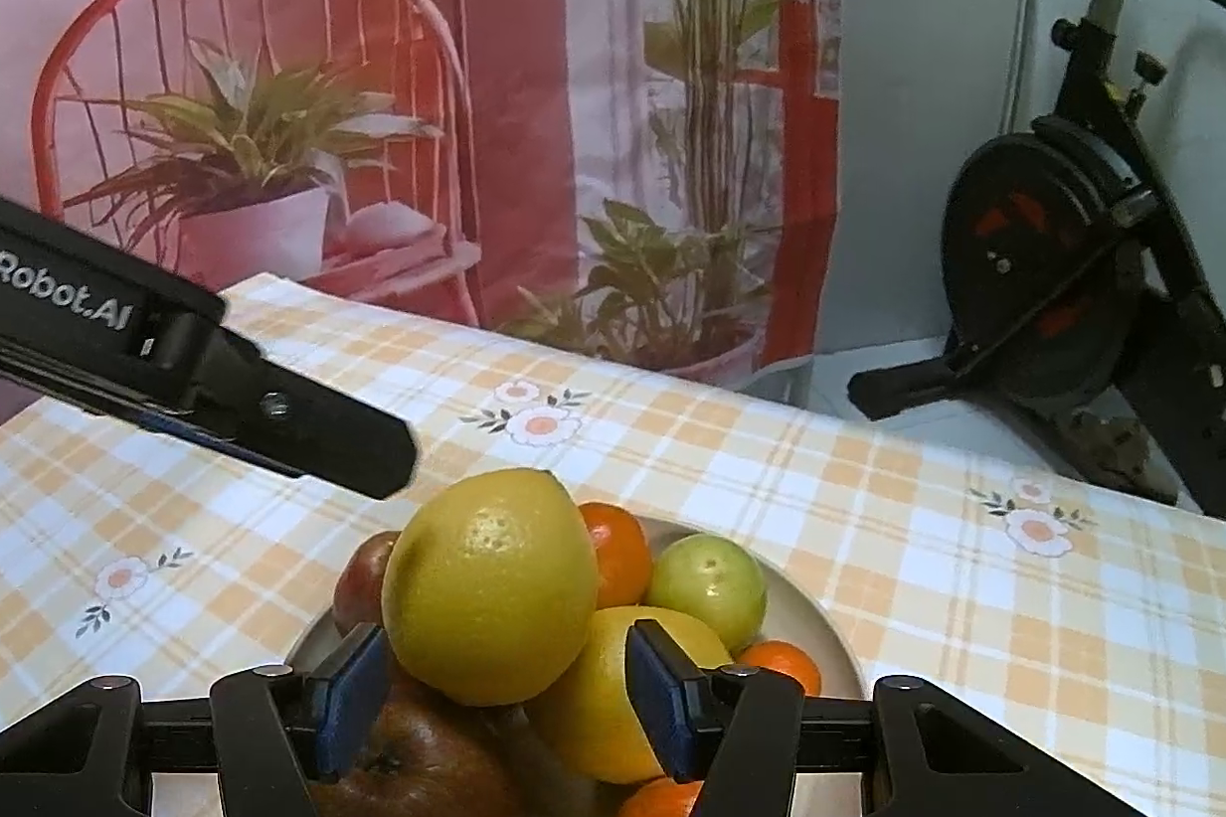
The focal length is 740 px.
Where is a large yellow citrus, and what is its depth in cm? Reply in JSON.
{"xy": [489, 585], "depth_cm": 17.4}
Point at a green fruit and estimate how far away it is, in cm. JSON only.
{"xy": [704, 576], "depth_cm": 23.3}
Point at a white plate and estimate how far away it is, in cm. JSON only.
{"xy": [567, 805], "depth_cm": 21.4}
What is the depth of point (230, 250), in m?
0.633
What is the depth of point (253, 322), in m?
0.541
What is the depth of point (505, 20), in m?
0.614
